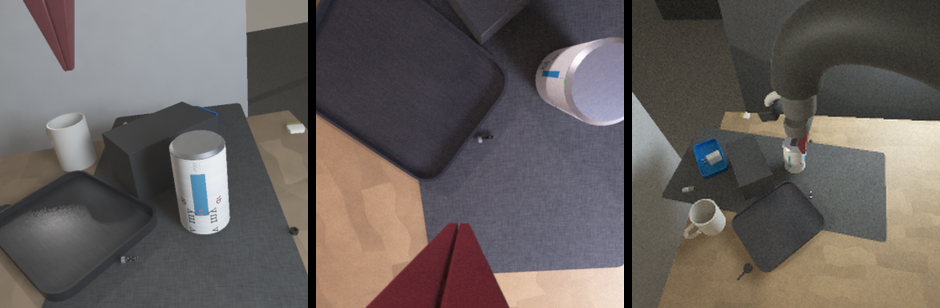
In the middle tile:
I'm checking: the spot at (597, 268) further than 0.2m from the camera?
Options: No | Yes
Yes
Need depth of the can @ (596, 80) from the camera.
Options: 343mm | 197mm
197mm
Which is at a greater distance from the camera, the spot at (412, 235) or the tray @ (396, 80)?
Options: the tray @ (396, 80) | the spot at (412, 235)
the spot at (412, 235)
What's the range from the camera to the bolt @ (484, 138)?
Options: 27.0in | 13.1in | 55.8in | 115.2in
13.1in
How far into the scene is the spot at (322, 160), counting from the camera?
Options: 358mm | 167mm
358mm
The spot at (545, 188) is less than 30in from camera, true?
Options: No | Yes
Yes
